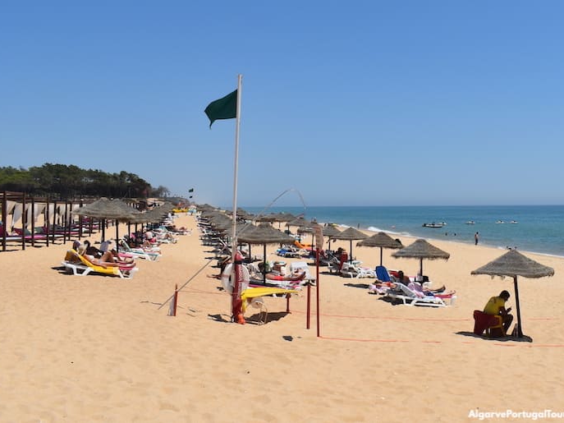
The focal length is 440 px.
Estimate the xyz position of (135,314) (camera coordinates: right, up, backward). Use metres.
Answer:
(-2.54, -1.80, -7.72)

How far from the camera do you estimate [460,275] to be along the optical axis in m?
17.8

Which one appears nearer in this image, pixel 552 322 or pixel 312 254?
pixel 552 322

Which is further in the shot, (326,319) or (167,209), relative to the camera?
(167,209)

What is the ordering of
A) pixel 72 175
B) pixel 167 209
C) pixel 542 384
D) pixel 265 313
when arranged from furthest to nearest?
pixel 72 175, pixel 167 209, pixel 265 313, pixel 542 384

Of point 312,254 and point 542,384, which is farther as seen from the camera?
point 312,254

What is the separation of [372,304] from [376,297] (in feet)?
3.06

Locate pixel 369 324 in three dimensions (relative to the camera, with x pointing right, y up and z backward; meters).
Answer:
(1.79, -2.32, -9.03)

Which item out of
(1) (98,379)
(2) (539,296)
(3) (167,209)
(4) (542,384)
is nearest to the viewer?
(1) (98,379)

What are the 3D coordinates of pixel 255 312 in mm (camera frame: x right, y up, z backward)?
(-552, -2133, -9318)

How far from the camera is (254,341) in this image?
6.90 meters

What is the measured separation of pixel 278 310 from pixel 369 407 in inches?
201

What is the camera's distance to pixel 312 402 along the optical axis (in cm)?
475

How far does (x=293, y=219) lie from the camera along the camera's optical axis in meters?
30.2

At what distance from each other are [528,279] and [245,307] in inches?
531

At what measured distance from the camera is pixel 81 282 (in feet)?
33.3

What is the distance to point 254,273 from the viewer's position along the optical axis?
44.4ft

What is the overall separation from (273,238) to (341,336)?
508 cm

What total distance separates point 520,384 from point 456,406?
1440 mm

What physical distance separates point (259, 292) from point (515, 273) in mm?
4978

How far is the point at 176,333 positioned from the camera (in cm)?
691

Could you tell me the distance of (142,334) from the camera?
6624 mm

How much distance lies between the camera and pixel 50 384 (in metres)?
4.57
